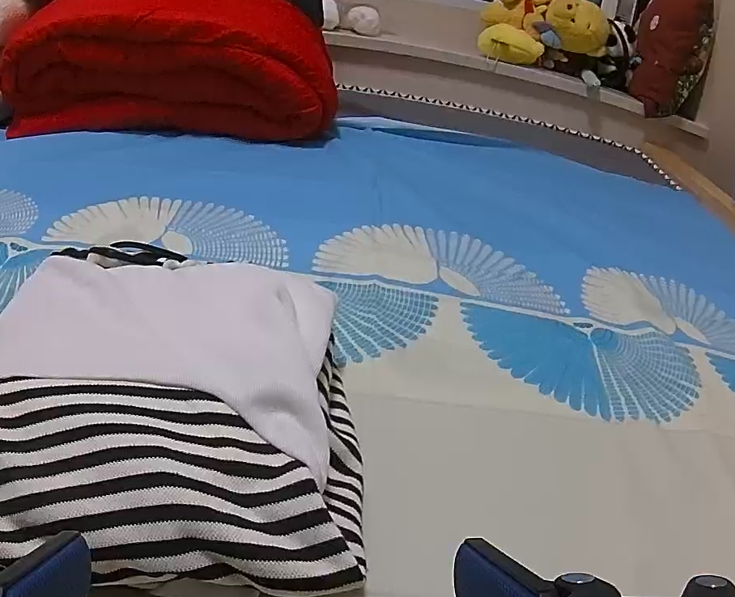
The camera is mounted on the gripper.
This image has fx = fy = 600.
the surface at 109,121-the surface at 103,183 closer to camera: The surface at 103,183
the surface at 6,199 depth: 696 millimetres
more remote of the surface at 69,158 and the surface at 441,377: The surface at 69,158
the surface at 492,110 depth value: 1447 millimetres
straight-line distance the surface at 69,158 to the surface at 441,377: 676 millimetres
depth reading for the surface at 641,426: 476 millimetres
